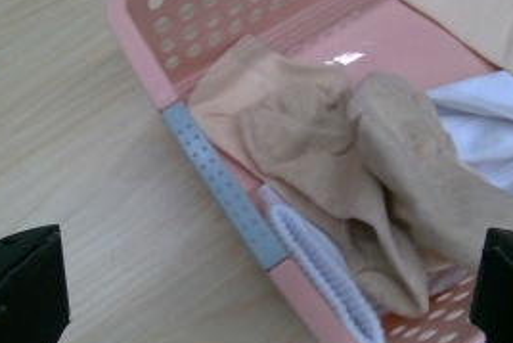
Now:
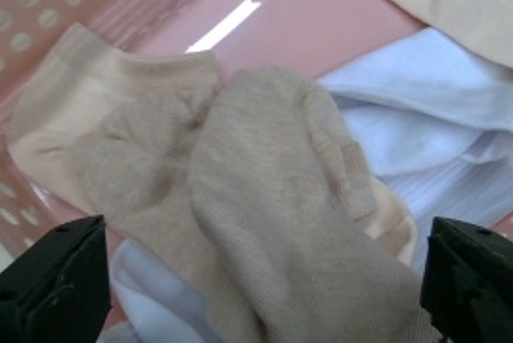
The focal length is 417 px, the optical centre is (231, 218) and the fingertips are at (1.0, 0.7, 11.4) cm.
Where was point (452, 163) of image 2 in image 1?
out of view
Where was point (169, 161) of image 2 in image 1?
[312, 128]
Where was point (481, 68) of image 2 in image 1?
out of view
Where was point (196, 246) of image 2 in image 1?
[327, 185]
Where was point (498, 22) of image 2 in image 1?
out of view
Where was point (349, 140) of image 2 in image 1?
[445, 131]
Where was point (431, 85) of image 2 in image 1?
[505, 105]
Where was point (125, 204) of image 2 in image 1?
[272, 155]
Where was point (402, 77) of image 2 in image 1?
[484, 98]
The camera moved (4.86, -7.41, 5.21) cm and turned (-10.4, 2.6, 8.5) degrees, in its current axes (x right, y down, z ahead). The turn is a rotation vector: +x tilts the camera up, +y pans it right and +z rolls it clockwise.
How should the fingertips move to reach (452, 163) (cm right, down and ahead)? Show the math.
In image 1: out of view, so can't triangulate
Depth ≈ 18.5 cm
Right of the camera = (x - centre x) * depth / focal length = (452 - 231) * 18.5 / 417 = 9.8 cm
Down from the camera = (y - centre y) * depth / focal length = (163 - 218) * 18.5 / 417 = -2.4 cm
From the fingertips = (right, down, depth) - fingertips = (9.8, -2.4, 18.5) - (1.0, 0.7, 11.4) = (8.8, -3.1, 7.1) cm
Would the fingertips close on that exact spot? no
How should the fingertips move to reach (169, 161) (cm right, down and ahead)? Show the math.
In image 1: (312, 128)
Lens distortion: small
Corrected for the turn = (312, 128) rotated by (10.4, -2.6, -8.5) degrees = (276, 35)
Shift in y = 35 - 161 = -126 px
Pixels from centre = 35 - 218 = -183 px
Depth = (focal length * move down - pixels from centre * move ahead) / shift = (417 * (-7.41) - (-183) * 5.21) / (-126) = (-3089.97 - (-953.43)) / (-126) = -2136.54 / (-126) = 17.0 cm
Right of the camera = (x - centre x) * depth / focal length = (169 - 231) * 17.0 / 417 = -2.5 cm
Down from the camera = (y - centre y) * depth / focal length = (161 - 218) * 17.0 / 417 = -2.3 cm
From the fingertips = (right, down, depth) - fingertips = (-2.5, -2.3, 17.0) - (1.0, 0.7, 11.4) = (-3.5, -3.0, 5.6) cm
Would the fingertips close on that exact spot? no
